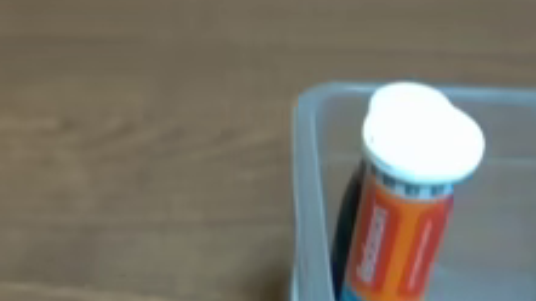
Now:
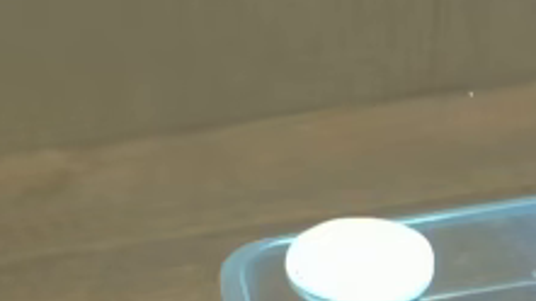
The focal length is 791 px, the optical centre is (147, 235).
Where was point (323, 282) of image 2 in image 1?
[391, 152]
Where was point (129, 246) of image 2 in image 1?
[194, 40]
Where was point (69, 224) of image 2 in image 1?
[140, 6]
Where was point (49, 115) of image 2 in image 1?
out of view
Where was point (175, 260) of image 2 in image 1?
[236, 64]
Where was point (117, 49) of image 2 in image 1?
out of view
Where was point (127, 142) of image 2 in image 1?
out of view
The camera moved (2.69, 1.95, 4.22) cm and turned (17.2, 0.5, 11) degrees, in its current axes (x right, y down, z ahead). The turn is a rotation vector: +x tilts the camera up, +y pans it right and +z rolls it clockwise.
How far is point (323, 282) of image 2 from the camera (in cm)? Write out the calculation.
Same point in image 1: (391, 152)
Lens distortion: small
Corrected for the turn = (391, 152) rotated by (-17.2, -0.5, -11) degrees = (387, 345)
Disparity in x = 387 - 323 = 64 px
Pixels from centre = 387 - 147 = 240 px
Depth = (focal length * move right - pixels from centre * move ahead) / disparity = (791 * 2.69 - 240 * 4.22) / 64 = (2127.79 - 1012.8) / 64 = 1114.99 / 64 = 17.4 cm
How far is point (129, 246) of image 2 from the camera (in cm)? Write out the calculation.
Same point in image 1: (194, 40)
Lens distortion: small
Corrected for the turn = (194, 40) rotated by (-17.2, -0.5, -11) degrees = (171, 275)
Disparity in x = 171 - 129 = 42 px
Pixels from centre = 171 - 147 = 24 px
Depth = (focal length * move right - pixels from centre * move ahead) / disparity = (791 * 2.69 - 24 * 4.22) / 42 = (2127.79 - 101.28) / 42 = 2026.51 / 42 = 48.3 cm
